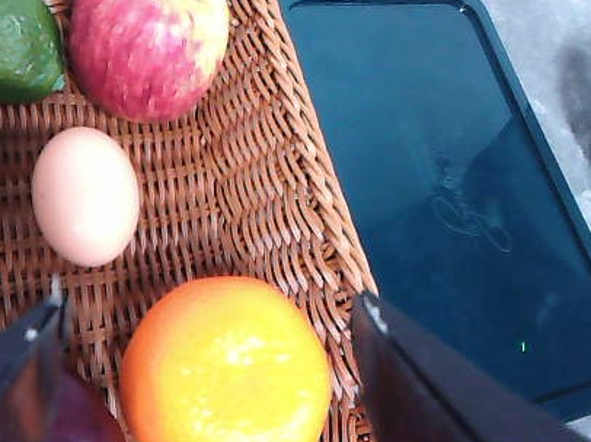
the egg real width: 4.3 cm.
